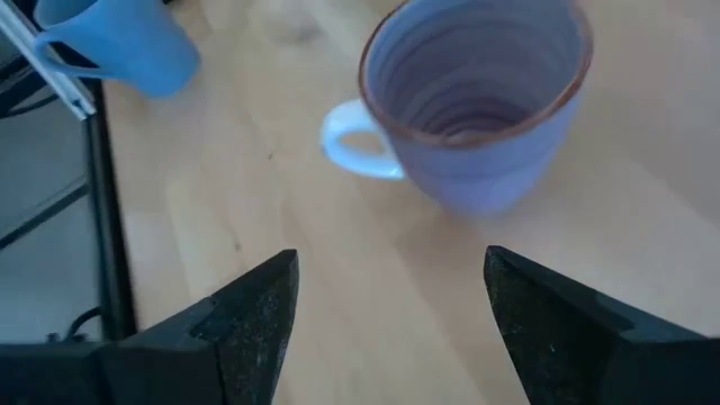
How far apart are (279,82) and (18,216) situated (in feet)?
0.976

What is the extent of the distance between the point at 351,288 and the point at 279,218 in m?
0.076

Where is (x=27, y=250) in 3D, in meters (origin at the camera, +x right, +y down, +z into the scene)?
(-0.308, 0.043, 0.336)

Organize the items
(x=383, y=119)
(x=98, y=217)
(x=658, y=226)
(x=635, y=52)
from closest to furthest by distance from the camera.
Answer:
(x=383, y=119)
(x=658, y=226)
(x=635, y=52)
(x=98, y=217)

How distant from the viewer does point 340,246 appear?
239 millimetres

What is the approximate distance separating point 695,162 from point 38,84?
63.5 centimetres

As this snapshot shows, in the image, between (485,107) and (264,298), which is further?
(485,107)

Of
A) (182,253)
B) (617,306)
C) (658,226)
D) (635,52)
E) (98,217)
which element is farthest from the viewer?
(98,217)

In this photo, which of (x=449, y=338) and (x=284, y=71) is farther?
(x=284, y=71)

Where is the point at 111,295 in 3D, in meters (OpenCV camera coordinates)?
(-0.191, 0.070, 0.280)

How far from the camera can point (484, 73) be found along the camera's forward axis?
0.187 meters

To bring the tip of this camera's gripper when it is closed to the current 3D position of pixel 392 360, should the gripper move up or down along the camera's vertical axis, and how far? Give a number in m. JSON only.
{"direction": "down", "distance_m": 0.068}

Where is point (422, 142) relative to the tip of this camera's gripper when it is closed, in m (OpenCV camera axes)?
(0.013, -0.041, 0.027)

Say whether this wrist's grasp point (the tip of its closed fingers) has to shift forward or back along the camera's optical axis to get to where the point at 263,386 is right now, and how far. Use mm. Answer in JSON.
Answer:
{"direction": "back", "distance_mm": 33}

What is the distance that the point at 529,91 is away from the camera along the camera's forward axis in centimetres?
18.2

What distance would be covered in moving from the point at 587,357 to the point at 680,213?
174 mm

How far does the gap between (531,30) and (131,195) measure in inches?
12.96

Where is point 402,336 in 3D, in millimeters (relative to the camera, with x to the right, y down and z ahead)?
(24, 75, 205)

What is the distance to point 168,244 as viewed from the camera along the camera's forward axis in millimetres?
286

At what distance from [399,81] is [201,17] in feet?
1.083

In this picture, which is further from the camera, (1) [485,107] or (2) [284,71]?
(2) [284,71]

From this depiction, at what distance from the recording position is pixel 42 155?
39.1 cm

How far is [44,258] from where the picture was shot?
1.061 feet

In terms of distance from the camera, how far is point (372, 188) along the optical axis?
249mm

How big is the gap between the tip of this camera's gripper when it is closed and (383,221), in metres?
0.128

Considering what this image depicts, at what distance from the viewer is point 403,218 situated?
0.766 feet

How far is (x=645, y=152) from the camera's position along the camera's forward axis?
205 millimetres
